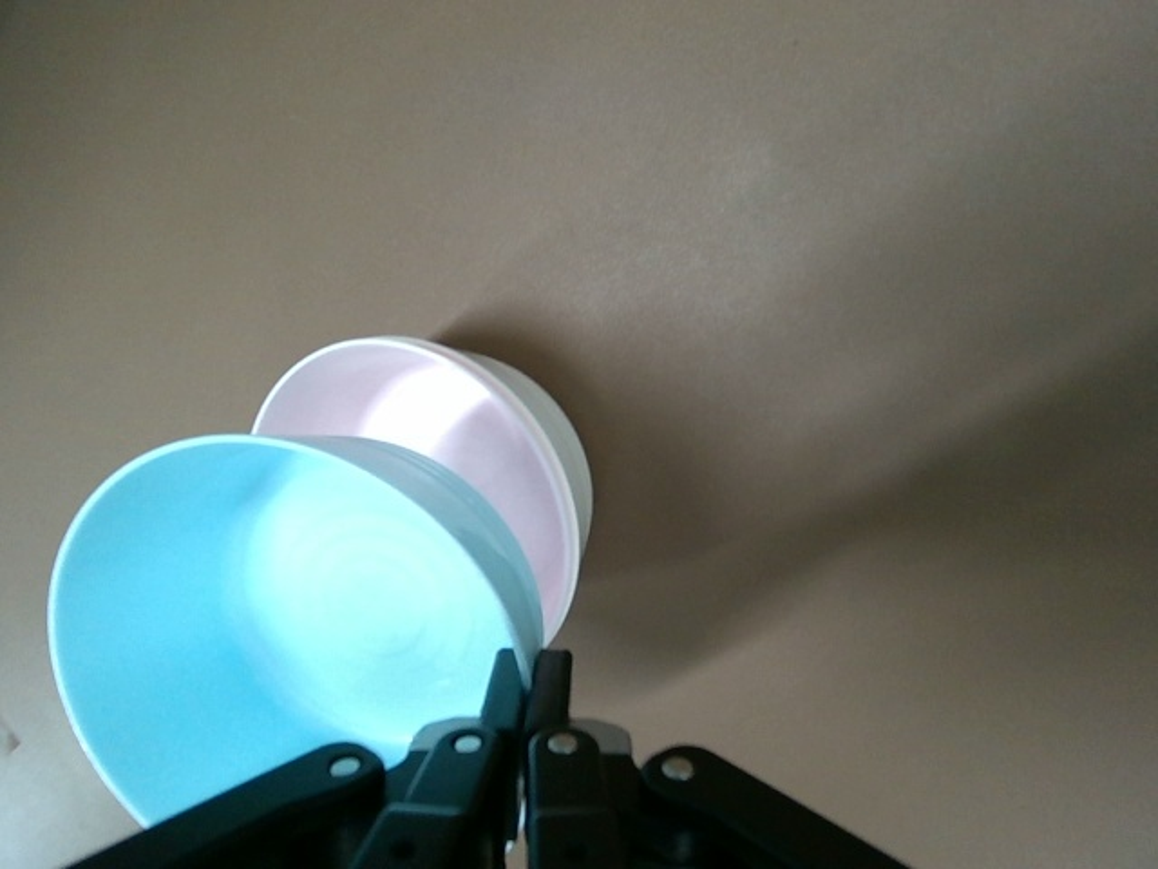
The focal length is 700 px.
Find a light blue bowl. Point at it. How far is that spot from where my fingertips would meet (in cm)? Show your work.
Where the fingertips would meet: pixel (537, 692), depth ≈ 16.4 cm
Light blue bowl: pixel (266, 598), depth ≈ 19.9 cm
Forward = object depth - fingertip depth = 19.9 - 16.4 = 3.5 cm
Right of the fingertips ≈ -8.0 cm
Down from the fingertips ≈ -1.4 cm
Distance = √(forward² + right² + down²) = √(3.5² + (-8.0)² + (-1.4)²) = 8.8 cm
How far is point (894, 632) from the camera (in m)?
0.225
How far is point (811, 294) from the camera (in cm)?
21.0
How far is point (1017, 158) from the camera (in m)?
0.185
